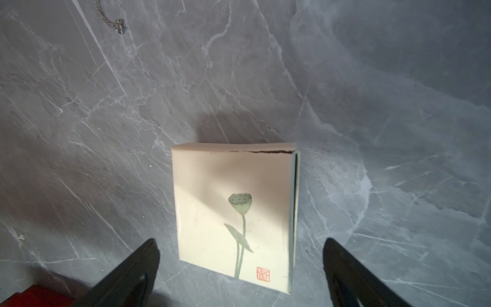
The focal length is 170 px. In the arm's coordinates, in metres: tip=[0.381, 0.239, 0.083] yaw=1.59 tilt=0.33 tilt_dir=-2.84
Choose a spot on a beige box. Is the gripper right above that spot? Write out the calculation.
Beige box: pixel (236, 183)
Going straight down, the gripper lands at: (244, 224)
Gap right in the picture ≈ -0.005 m
Gap up in the picture ≈ 0.026 m
Picture right, in the arm's axes = (cos(yaw), sin(yaw)) = (cos(1.59), sin(1.59)) = (-0.019, 1.000)
Picture up, in the arm's axes = (-sin(yaw), cos(yaw)) = (-1.000, -0.019)
Move = gap right × picture right + gap up × picture up = -0.005 × (-0.019, 1.000) + 0.026 × (-1.000, -0.019) = (-0.026, -0.005) m
New position = tip + move = (0.381, 0.239) + (-0.026, -0.005) = (0.355, 0.234) m
Length of the move = √((-0.026)² + (-0.005)²) = 0.026 m
Lined up (within 0.02 m)? 0.026 ≥ 0.02, so no
